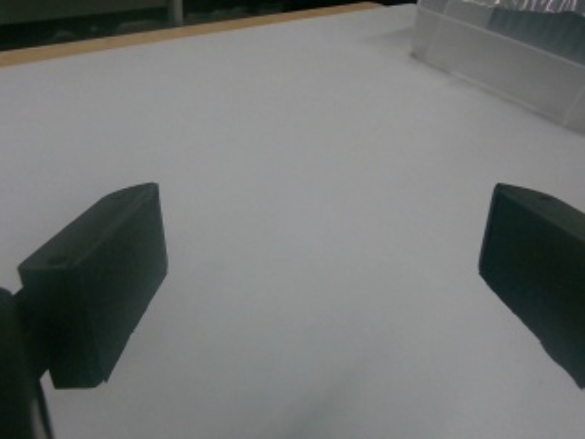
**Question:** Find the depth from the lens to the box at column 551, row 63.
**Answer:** approximately 35.4cm

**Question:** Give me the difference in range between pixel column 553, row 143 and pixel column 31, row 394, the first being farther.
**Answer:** approximately 29.6cm

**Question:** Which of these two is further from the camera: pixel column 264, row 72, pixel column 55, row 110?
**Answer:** pixel column 264, row 72

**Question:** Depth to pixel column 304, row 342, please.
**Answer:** approximately 16.8cm

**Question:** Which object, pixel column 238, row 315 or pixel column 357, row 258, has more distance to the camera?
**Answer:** pixel column 357, row 258

